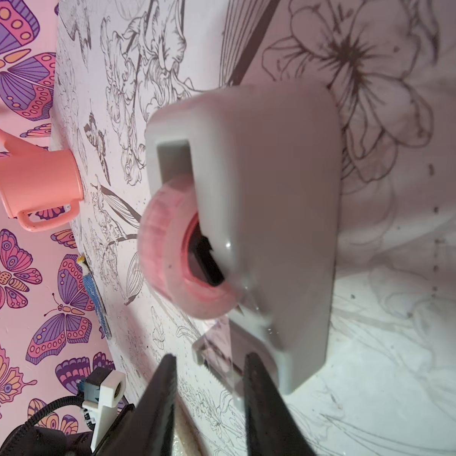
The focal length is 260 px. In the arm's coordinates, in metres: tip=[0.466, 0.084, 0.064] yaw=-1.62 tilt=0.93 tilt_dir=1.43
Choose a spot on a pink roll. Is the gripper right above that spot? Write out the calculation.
Pink roll: pixel (165, 252)
Going straight down, the gripper lands at: (254, 339)
Error right in the image ~ -0.007 m
Error up in the image ~ 0.046 m
Image right, in the arm's axes = (cos(yaw), sin(yaw)) = (cos(-1.62), sin(-1.62)) = (-0.049, -0.999)
Image up, in the arm's axes = (-sin(yaw), cos(yaw)) = (0.999, -0.049)
Move = error right * image right + error up * image up = -0.007 * (-0.049, -0.999) + 0.046 * (0.999, -0.049) = (0.046, 0.005) m
Target = tip + move = (0.466, 0.084) + (0.046, 0.005) = (0.512, 0.089) m
Length of the move = sqrt(0.046**2 + 0.005**2) = 0.046 m
Lined up (within 0.02 m)? 0.046 >= 0.02, so no
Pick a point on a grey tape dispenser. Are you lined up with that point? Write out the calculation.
Grey tape dispenser: pixel (281, 198)
Going straight down, the gripper lands at: (254, 339)
Error right in the image ~ 0.009 m
Error up in the image ~ 0.061 m
Image right, in the arm's axes = (cos(yaw), sin(yaw)) = (cos(-1.62), sin(-1.62)) = (-0.049, -0.999)
Image up, in the arm's axes = (-sin(yaw), cos(yaw)) = (0.999, -0.049)
Move = error right * image right + error up * image up = 0.009 * (-0.049, -0.999) + 0.061 * (0.999, -0.049) = (0.060, -0.012) m
Target = tip + move = (0.466, 0.084) + (0.060, -0.012) = (0.526, 0.072) m
Length of the move = sqrt(0.060**2 + (-0.012)**2) = 0.061 m
Lined up (within 0.02 m)? 0.061 >= 0.02, so no
